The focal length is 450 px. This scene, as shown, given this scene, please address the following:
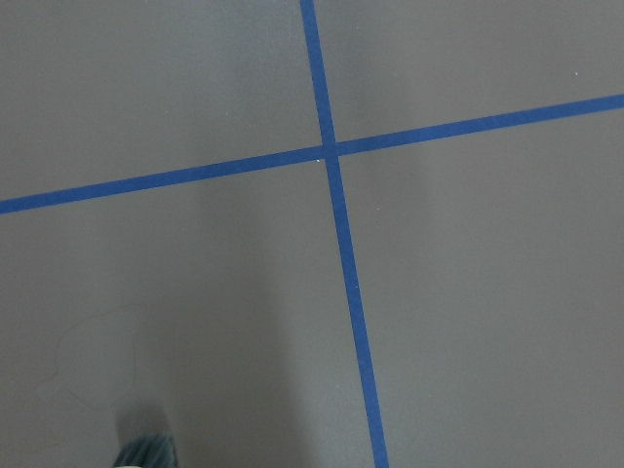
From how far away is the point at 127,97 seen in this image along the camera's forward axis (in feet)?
1.100

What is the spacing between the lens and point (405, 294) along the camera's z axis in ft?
1.078

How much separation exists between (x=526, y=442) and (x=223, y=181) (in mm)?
291

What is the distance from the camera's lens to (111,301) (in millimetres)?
335

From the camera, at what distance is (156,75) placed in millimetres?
335

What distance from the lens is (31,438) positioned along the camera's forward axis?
0.336 meters

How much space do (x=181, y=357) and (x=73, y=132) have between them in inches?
7.33

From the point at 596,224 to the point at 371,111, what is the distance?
0.181 meters

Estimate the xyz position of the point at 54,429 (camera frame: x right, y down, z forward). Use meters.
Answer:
(-0.194, 0.147, 0.336)

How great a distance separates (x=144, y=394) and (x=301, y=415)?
0.385 feet

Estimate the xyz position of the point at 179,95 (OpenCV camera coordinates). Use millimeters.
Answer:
(-99, -102, 334)

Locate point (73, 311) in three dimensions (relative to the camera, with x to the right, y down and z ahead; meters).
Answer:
(-0.179, 0.059, 0.336)

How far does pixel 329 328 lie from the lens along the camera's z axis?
0.330 meters

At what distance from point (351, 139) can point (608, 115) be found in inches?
7.35

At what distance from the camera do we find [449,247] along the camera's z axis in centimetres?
32.8

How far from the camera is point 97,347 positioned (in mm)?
335

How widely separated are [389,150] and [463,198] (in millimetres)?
64

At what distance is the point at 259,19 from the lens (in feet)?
1.092
